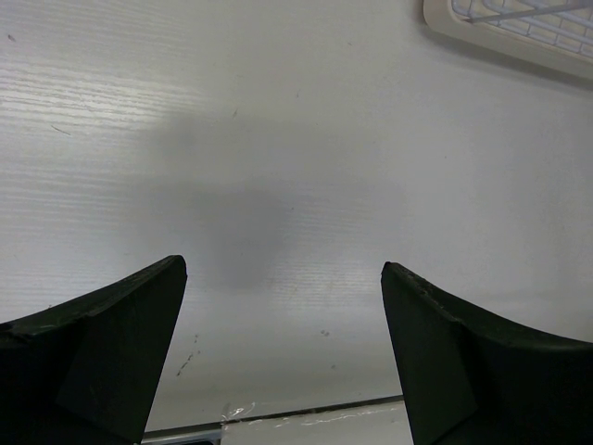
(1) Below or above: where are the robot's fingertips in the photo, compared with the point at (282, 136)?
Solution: below
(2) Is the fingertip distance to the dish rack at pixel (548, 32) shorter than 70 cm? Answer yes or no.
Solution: yes
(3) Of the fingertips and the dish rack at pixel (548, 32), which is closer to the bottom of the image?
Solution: the fingertips
